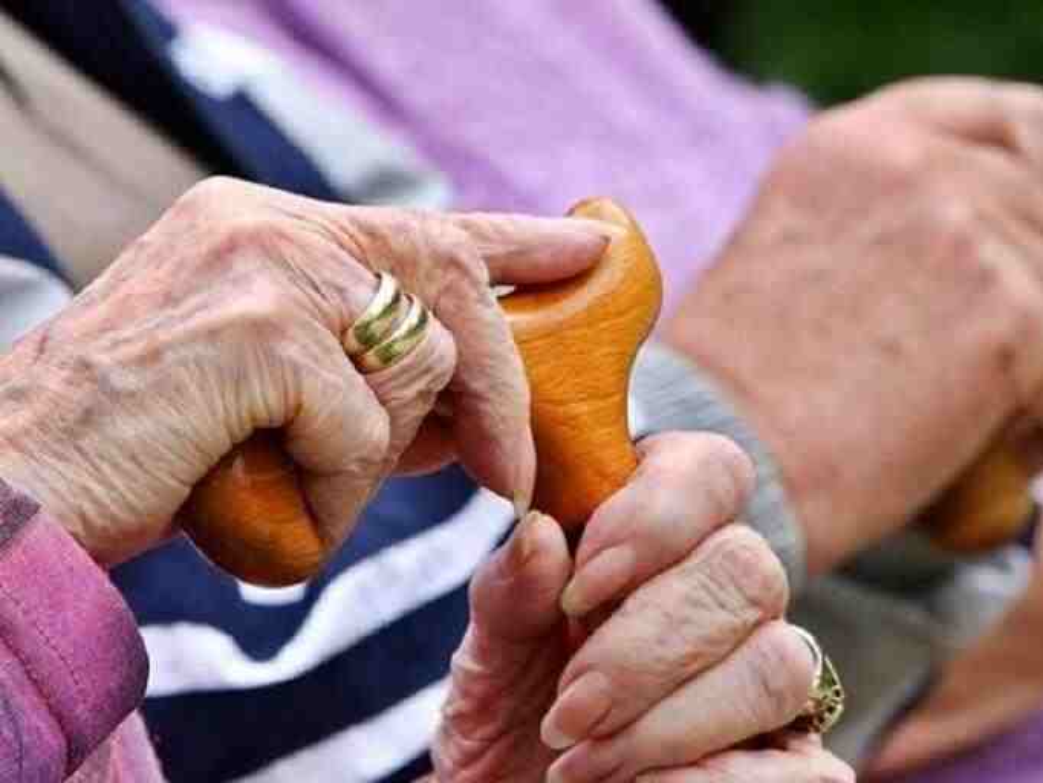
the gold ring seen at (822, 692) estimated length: 23 mm
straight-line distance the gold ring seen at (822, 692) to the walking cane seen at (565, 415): 85 mm
